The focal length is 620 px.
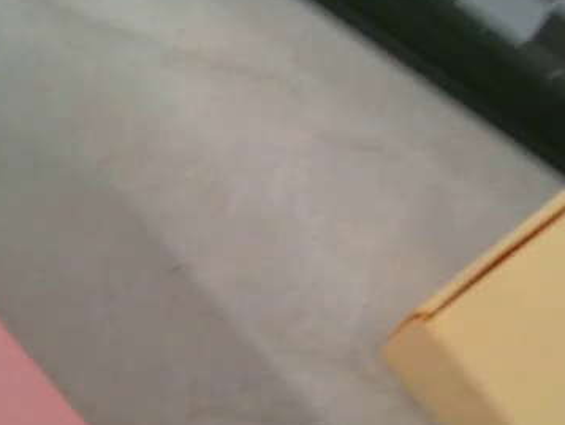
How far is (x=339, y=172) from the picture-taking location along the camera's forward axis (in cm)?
30.2

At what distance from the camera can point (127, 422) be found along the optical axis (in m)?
0.227

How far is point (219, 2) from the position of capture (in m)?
0.339

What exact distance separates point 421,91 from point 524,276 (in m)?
0.133

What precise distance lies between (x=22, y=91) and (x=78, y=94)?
0.078 ft

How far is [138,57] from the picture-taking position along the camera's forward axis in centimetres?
31.1

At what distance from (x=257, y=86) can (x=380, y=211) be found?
0.088 m

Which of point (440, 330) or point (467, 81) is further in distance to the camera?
point (467, 81)

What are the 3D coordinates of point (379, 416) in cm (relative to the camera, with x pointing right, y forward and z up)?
(4.0, 24.7, -8.3)

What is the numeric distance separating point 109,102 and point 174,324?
4.40 inches

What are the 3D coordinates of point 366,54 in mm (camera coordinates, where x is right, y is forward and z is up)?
(46, 343, 84)

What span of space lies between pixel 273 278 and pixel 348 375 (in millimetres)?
52

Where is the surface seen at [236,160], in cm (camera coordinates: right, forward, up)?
(-2.1, 29.3, 2.3)

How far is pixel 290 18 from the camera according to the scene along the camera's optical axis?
0.345 meters

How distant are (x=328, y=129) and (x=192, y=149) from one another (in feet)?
0.226

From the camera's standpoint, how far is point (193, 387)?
0.781 ft

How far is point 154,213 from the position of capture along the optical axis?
0.891ft

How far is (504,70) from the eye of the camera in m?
0.313

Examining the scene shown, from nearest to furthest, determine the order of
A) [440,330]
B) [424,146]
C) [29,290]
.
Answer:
[440,330] < [29,290] < [424,146]

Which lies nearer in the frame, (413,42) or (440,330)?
(440,330)

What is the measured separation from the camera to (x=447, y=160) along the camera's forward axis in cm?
31.9

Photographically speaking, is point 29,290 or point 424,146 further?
point 424,146

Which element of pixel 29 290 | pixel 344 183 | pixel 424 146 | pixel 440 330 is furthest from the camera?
pixel 424 146
